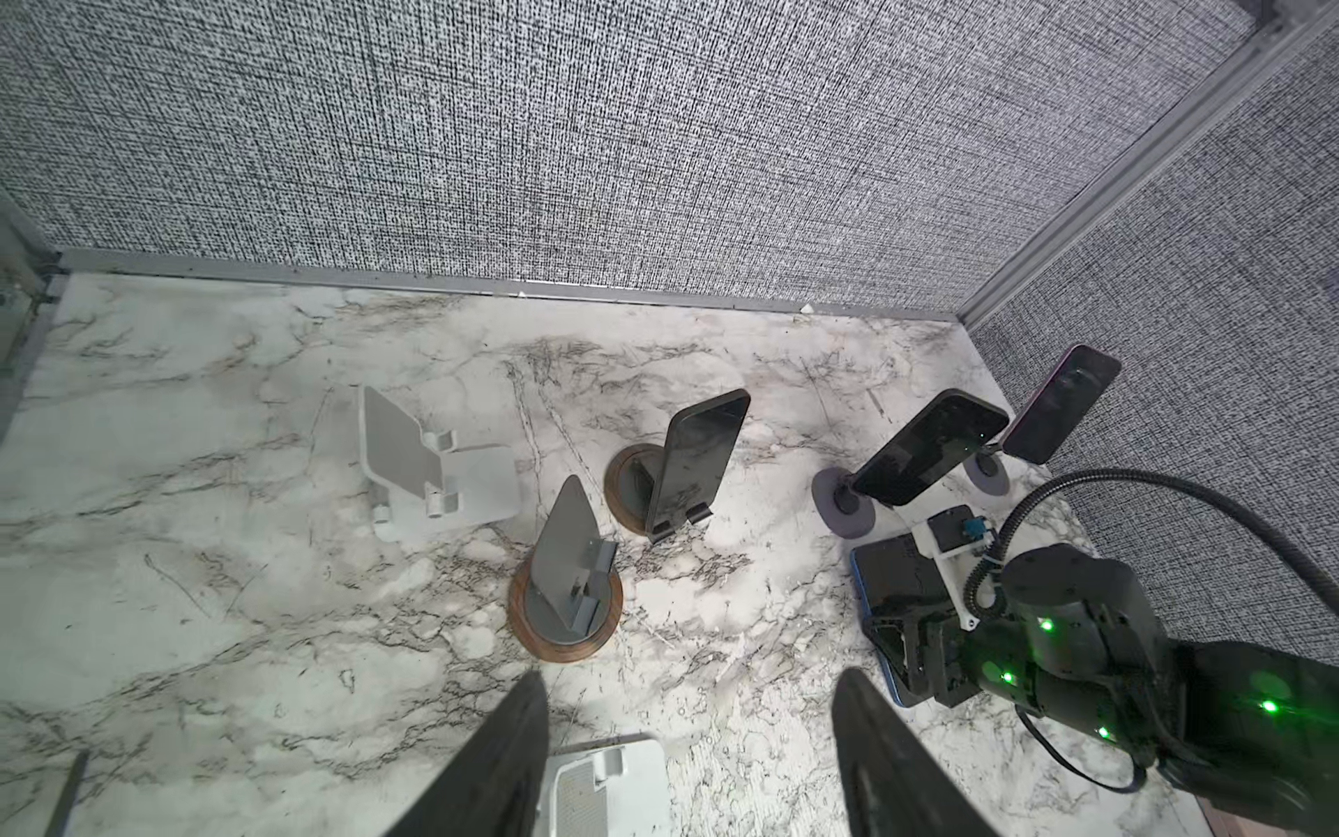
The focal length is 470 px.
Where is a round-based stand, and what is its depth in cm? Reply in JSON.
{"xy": [844, 510], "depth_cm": 54.2}
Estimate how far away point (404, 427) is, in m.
0.34
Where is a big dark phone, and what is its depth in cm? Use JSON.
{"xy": [959, 423], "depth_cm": 41.9}
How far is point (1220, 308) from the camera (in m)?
0.60
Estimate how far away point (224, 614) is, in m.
0.32
